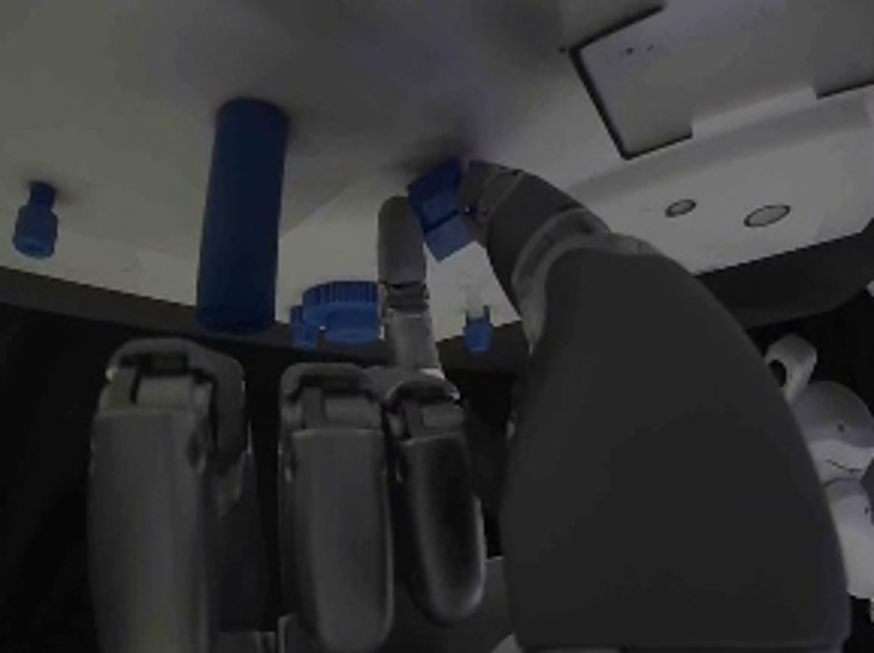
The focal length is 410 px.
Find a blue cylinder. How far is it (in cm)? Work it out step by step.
Pixel: (246, 176)
Edge pixels: (233, 330), (250, 101)
Apparent size = sqrt((250 - 233)^2 + (330 - 101)^2) = 230 px
Real size: about 3.7 cm
Depth = focal length * real size / apparent size = 410 * 3.7 / 230 = 6.6 cm
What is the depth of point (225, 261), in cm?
6.6
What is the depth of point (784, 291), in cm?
34.1
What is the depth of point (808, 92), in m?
0.068
